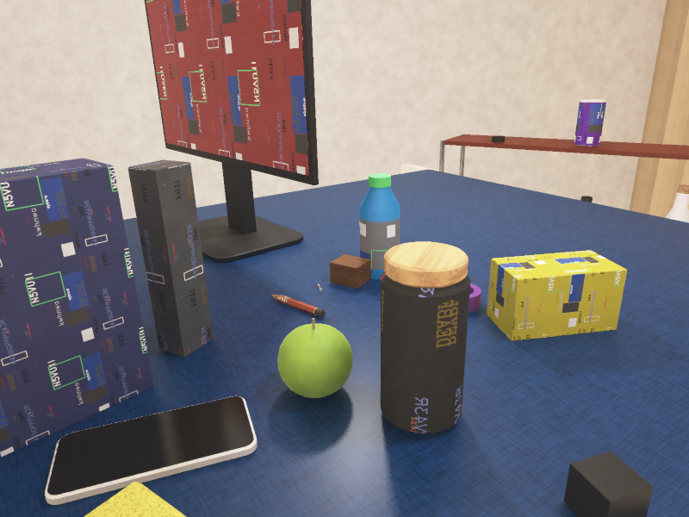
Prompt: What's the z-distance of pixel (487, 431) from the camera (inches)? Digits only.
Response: 16.0

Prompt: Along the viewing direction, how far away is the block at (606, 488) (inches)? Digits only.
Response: 12.0

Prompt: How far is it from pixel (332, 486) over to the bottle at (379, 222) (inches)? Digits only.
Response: 15.0

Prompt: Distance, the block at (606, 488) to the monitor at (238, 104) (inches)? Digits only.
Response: 26.3

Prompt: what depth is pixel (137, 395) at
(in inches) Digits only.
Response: 18.2

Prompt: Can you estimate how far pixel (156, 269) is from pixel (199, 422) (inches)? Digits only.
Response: 6.5

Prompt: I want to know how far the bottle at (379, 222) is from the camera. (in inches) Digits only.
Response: 26.4

